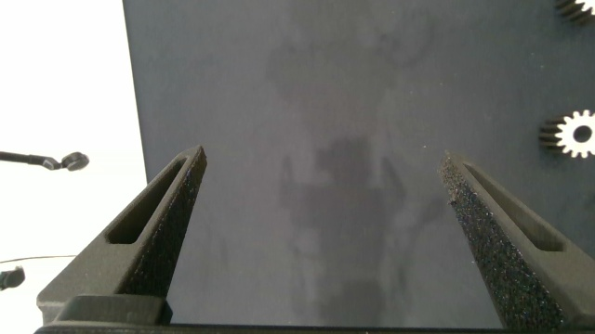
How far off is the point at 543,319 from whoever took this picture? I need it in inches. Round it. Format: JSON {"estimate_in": 3}
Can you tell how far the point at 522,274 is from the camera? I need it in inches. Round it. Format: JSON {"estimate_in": 3}
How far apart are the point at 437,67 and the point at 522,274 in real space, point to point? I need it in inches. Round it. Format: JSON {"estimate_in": 11}
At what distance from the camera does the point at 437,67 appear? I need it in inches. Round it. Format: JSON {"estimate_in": 12}
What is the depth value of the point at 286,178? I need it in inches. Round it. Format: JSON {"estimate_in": 13}
